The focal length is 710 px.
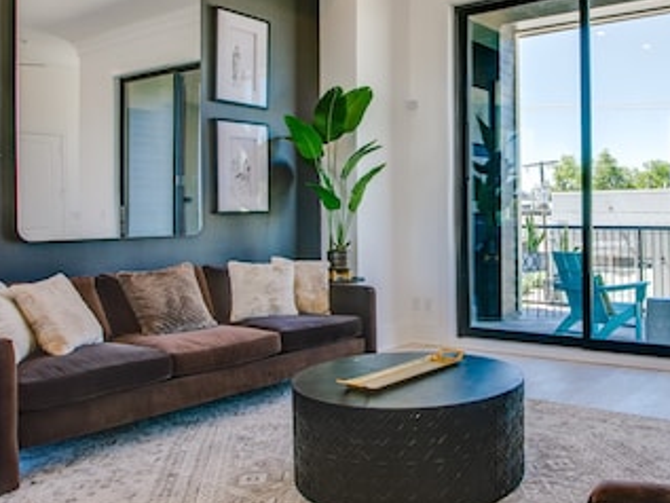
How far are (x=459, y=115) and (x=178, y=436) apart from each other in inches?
134

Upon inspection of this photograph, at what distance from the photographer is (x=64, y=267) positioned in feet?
15.1

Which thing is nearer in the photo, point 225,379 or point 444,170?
point 225,379

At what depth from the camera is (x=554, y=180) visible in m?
5.52

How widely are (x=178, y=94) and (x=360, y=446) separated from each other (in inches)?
128

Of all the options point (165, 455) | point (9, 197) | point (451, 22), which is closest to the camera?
point (165, 455)

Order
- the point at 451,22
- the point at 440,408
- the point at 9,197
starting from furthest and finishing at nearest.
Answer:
the point at 451,22 > the point at 9,197 > the point at 440,408

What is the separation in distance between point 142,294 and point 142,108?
4.16 feet

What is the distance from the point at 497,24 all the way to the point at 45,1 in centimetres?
332

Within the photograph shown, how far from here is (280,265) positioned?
5.12 m

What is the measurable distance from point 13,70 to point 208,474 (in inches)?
99.3

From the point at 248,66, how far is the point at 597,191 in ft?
9.31

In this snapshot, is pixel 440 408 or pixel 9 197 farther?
pixel 9 197

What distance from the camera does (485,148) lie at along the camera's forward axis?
5890 mm

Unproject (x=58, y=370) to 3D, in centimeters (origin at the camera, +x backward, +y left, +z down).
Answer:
(-350, 120, 53)

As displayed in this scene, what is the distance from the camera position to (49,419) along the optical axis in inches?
136

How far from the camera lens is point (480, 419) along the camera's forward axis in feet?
8.66

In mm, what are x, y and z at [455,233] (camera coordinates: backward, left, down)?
(-5897, -1022, -151)

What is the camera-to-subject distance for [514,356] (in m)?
5.46

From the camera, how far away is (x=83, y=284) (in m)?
4.39

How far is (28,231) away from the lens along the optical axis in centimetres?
440

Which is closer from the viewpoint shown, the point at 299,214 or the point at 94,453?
the point at 94,453

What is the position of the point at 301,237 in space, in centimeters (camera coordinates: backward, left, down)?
(-608, 25, -12)
